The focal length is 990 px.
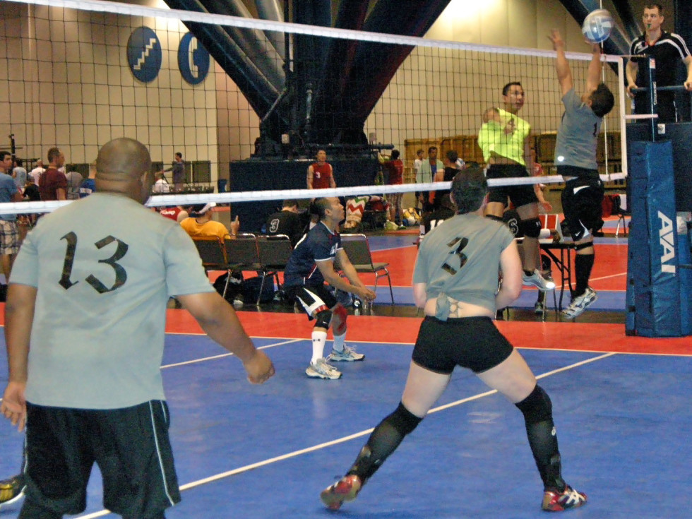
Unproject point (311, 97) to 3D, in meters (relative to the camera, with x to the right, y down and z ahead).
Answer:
(-0.61, -2.89, 17.64)

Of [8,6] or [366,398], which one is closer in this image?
[366,398]

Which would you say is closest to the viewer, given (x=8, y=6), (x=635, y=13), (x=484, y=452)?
(x=484, y=452)

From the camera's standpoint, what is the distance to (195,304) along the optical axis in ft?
9.53

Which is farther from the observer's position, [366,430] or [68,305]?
[366,430]

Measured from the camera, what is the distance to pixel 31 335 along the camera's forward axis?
296cm

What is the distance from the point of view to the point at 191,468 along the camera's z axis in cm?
490

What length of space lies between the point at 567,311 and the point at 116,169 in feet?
18.1

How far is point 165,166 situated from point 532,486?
25079mm

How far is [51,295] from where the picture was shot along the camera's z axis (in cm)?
286

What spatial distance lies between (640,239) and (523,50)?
2330 mm

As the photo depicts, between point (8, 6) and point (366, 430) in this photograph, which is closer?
point (366, 430)

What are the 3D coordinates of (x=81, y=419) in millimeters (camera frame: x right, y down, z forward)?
(-752, 456, 2816)

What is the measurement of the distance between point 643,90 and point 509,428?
404cm

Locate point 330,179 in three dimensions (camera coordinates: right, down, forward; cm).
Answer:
(-25, -131, 1611)

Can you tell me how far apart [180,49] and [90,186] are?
10318 millimetres

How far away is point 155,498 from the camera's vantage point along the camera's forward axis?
2848mm

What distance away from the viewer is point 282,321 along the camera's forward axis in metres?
9.93

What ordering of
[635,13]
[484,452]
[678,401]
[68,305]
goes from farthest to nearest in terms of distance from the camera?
[635,13] > [678,401] > [484,452] > [68,305]

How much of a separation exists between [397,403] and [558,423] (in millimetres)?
1068

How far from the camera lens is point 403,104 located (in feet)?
91.0

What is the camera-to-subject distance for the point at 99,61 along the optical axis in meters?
26.9

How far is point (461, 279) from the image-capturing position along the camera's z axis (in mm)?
4125
